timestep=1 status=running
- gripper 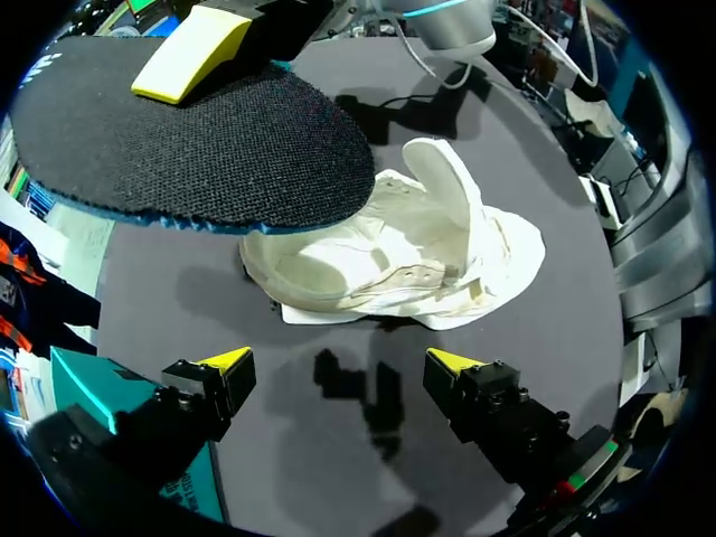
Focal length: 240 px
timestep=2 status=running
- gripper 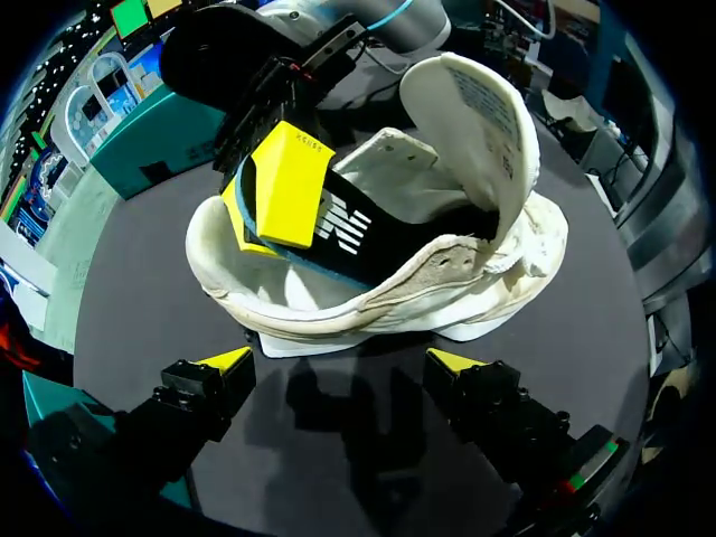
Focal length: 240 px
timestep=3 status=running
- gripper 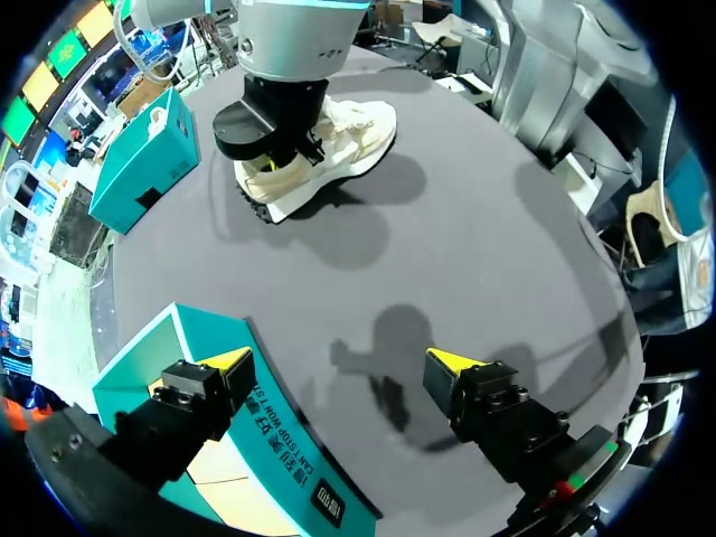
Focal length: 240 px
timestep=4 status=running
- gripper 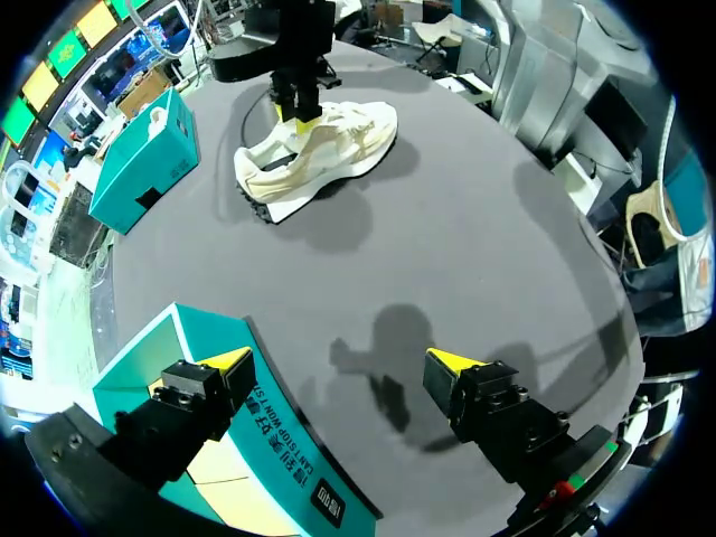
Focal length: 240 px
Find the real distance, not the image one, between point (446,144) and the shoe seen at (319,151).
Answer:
Just about 24.0cm.
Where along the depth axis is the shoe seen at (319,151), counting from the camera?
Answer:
Its depth is about 29.0cm.
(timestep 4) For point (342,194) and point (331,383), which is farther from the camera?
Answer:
That's point (342,194).
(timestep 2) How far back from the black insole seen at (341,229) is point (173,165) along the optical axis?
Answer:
Close to 19.1cm.
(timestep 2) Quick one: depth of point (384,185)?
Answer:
13.9cm from the camera.
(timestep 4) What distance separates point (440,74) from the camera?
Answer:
I'd say 78.5cm.
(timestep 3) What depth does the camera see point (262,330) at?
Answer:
Depth: 30.3cm.
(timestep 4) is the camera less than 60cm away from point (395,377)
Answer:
Yes
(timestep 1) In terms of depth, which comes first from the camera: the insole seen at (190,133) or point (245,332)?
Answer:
The insole seen at (190,133), by the look of it.
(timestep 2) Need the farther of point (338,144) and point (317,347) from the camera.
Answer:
Point (338,144) sits farther back.
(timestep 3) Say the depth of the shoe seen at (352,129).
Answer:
Around 29.3cm.
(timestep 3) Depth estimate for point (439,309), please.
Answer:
I'd estimate 28.6cm.
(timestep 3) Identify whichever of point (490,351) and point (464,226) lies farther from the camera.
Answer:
Point (464,226).
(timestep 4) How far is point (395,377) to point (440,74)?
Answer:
Around 123.7cm.
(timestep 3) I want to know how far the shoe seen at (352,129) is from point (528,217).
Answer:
Straight line: 31.3cm.
